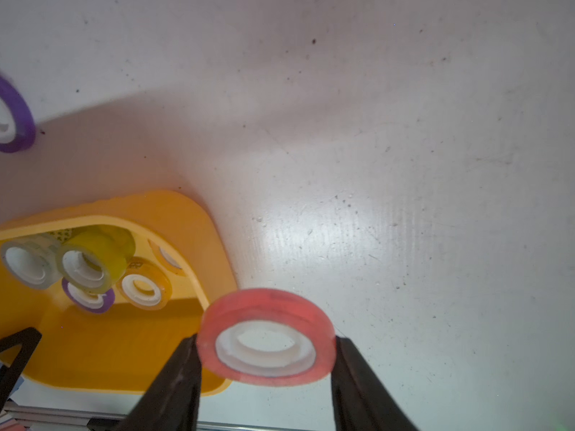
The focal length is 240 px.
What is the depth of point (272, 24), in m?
0.135
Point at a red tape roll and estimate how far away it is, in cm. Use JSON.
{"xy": [226, 319], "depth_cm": 8.3}
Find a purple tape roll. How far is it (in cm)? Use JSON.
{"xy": [94, 304], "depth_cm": 26.3}
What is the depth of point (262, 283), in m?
0.222
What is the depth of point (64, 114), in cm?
17.6
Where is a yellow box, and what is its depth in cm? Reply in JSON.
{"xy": [106, 352], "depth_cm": 26.6}
